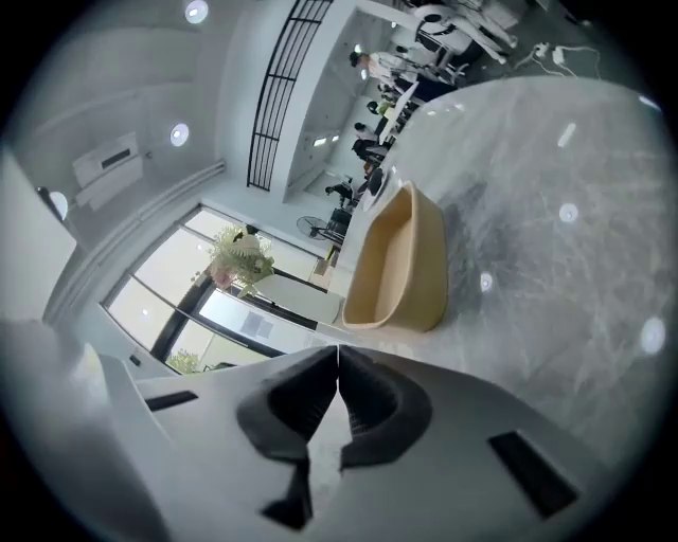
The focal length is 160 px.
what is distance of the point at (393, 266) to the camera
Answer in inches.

I'd estimate 8.6 in.

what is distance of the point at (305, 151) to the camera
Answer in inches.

I'd estimate 156.0 in.

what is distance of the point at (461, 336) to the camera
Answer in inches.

I'd estimate 4.6 in.

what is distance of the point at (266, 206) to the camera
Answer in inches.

I'd estimate 155.6 in.

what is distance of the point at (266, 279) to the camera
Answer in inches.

I'd estimate 13.5 in.

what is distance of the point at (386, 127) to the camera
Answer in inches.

I'd estimate 50.9 in.

